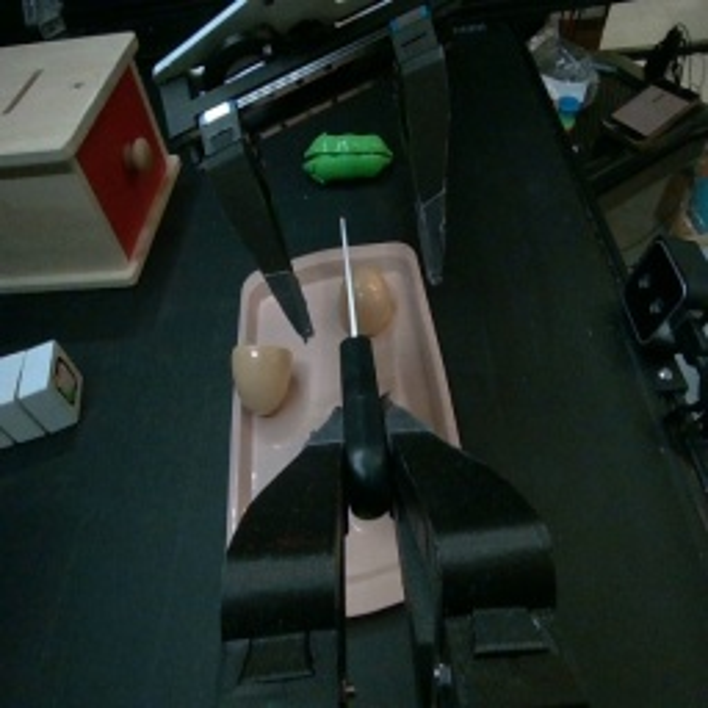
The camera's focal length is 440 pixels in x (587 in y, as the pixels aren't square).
Input: How much extra depth does the spot at pixel (308,189) have over the flat pink tray at (291,416), in meters? A rough figure will do. Digits only.
Output: 0.13
Input: Tell me the distance from the viewpoint to the spot at pixel (612,413). I need it in meters. A rough figure will do. Digits only.
Output: 0.28
Input: Depth to the green leafy toy at (347,153), please. I need it in meters. A rough figure will do. Digits only.
Output: 0.41
Input: What's the camera's distance to the spot at pixel (432,360), in meters? A rough figure will do. Digits only.
Output: 0.30
Input: I want to know how far the black tabletop at (526,333) is from the camera. I need it in meters. A rough figure will do. Digits only.
Output: 0.31
Input: Along the viewing direction, how far away is the spot at pixel (53,366), in meters? A rough figure will do. Digits only.
Output: 0.31
Input: Compute the depth of the spot at pixel (87,618) in camera coordinates. I need it in meters. A rough figure will do. Digits only.
Output: 0.26
Input: How long would a straight line from the black tabletop at (526,333) to the green leafy toy at (347,153) be, in meters? A rough figure will do. Digits only.
Output: 0.21
